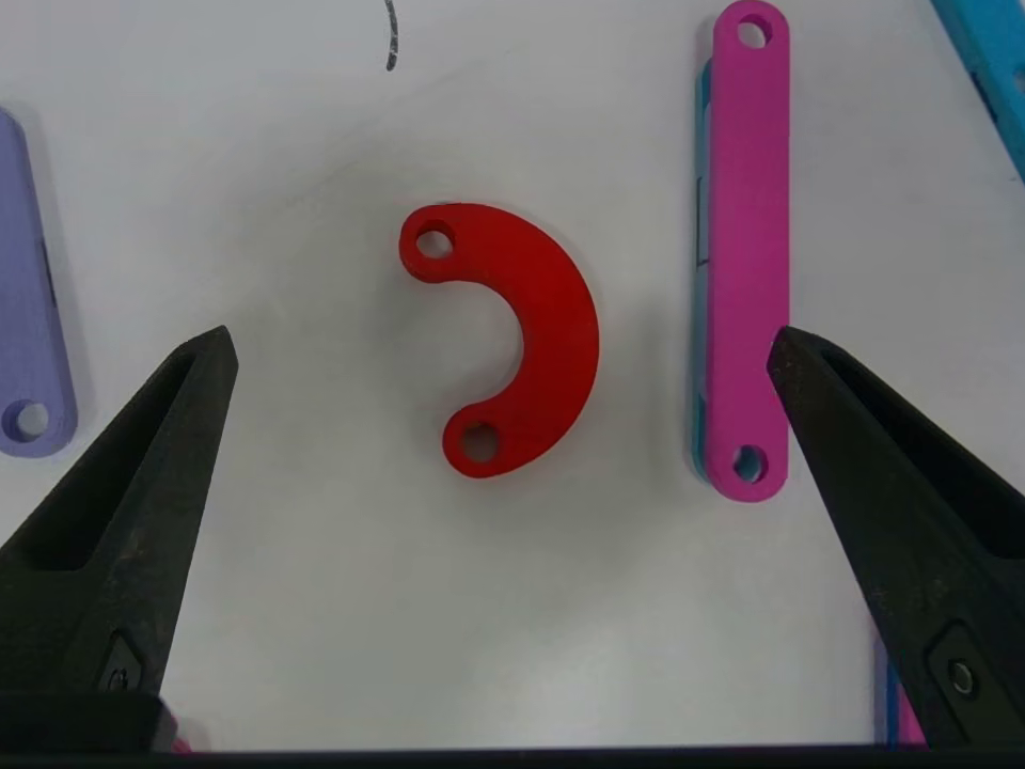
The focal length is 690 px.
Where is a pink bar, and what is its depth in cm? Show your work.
Position in the image: (748, 256)
Edges: (709, 250), (788, 251)
Size in pixels = √((788 - 709)² + (251 - 250)²) = 79 px
Real size ≈ 2.1 cm
Distance = focal length × real size / size in pixels = 690 × 2.1 / 79 = 18.3 cm
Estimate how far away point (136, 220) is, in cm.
17.4
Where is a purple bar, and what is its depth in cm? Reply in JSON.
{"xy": [5, 279], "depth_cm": 16.1}
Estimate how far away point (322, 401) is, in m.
0.17
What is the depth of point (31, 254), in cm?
16.3
